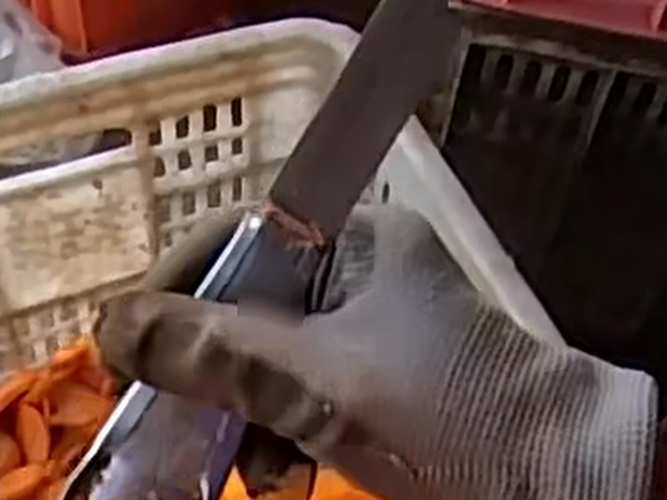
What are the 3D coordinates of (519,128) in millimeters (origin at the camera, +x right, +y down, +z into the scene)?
(112, -73, 699)

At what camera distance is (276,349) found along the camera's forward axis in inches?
10.93

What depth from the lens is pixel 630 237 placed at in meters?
0.740

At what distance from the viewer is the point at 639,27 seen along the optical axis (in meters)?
0.618

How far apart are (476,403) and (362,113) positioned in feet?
0.253

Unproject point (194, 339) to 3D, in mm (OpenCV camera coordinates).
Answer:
(-33, 22, 278)

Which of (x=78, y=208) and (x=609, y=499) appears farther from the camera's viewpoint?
(x=78, y=208)

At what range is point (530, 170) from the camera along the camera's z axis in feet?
2.341

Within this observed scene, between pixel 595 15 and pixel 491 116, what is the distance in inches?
3.81

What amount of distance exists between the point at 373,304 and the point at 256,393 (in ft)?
0.118

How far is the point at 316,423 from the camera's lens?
274mm

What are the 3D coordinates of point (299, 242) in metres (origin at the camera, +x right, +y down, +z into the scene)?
(-0.008, -0.002, 0.292)

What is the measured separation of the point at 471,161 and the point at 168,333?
46.8cm

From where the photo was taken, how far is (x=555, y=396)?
0.280 meters

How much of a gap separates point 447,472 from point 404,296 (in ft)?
0.143

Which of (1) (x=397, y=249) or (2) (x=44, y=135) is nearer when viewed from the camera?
(1) (x=397, y=249)

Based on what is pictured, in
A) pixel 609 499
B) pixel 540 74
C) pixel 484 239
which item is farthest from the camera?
pixel 540 74

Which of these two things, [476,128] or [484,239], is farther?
[476,128]

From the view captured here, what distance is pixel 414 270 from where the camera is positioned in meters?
0.287

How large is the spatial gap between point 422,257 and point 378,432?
0.047m

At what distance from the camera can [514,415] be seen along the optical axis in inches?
10.80

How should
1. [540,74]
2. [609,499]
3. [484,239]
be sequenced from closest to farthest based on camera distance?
[609,499], [484,239], [540,74]

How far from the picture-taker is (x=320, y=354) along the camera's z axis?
278 mm
